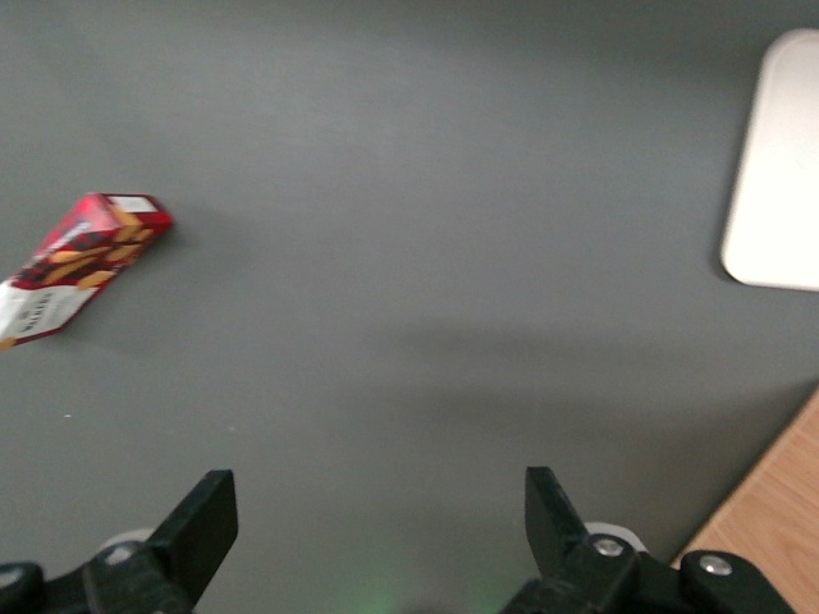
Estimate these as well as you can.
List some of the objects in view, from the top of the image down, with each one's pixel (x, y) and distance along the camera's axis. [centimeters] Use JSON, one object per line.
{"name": "red snack box", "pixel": [103, 234], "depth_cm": 47.8}
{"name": "light wooden board", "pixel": [771, 519], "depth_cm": 57.5}

